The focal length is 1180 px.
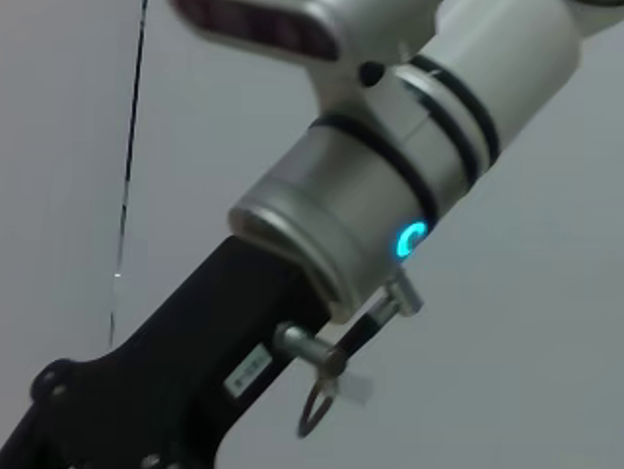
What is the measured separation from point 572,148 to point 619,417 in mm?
190

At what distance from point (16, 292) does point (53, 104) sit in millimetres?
142

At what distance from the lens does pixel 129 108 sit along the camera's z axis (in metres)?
0.952

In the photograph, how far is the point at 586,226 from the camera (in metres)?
0.840

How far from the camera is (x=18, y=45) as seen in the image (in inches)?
32.10

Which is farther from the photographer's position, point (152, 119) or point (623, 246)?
point (152, 119)

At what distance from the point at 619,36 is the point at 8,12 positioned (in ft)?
1.389

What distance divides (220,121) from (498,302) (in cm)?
25.9

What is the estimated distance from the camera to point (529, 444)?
2.707ft

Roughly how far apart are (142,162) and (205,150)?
0.174ft

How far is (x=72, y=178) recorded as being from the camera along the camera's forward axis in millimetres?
881

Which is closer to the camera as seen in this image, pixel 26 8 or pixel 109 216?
pixel 26 8

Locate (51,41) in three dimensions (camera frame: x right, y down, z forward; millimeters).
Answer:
(-187, -138, 850)

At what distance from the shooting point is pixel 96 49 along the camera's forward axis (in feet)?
2.972

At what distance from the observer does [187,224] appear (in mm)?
925

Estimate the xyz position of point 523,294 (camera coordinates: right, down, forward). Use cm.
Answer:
(14.9, 4.3, 84.4)

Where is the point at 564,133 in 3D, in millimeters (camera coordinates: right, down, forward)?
(179, -72, 856)

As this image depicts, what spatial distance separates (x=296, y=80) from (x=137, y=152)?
0.141 metres

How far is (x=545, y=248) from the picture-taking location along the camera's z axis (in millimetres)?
846

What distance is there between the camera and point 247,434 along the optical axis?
0.883m
